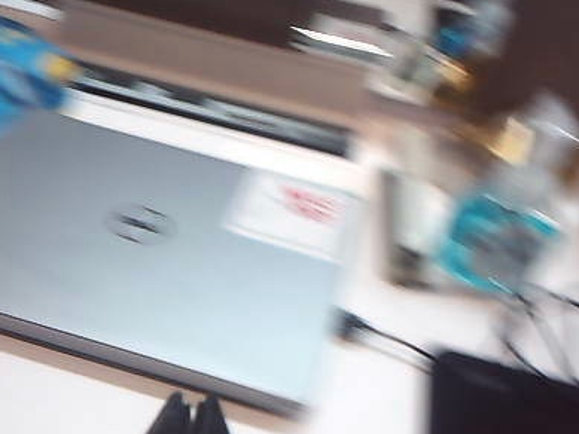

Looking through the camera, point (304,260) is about 52.6 cm away.
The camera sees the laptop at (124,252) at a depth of 49.5 cm.
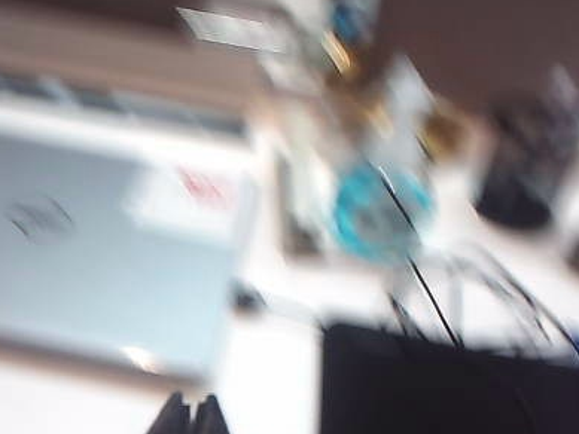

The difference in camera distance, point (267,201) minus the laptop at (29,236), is 12.4 cm.
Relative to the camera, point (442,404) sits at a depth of 49.4 cm.
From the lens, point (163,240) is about 54.7 cm away.
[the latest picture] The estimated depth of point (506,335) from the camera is 56.2 cm.
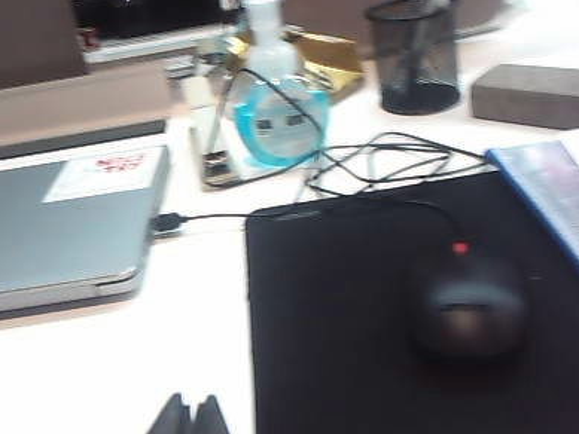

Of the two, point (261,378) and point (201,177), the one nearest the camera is point (261,378).
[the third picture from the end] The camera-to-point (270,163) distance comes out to 65.1 cm.
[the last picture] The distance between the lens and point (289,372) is 37.3 cm.
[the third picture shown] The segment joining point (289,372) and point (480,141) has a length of 32.1 cm.
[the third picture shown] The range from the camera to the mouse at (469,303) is 35.7 cm.
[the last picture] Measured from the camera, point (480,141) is 60.2 cm away.
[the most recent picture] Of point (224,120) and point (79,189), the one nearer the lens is point (79,189).
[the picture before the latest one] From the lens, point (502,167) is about 65.8 cm away.
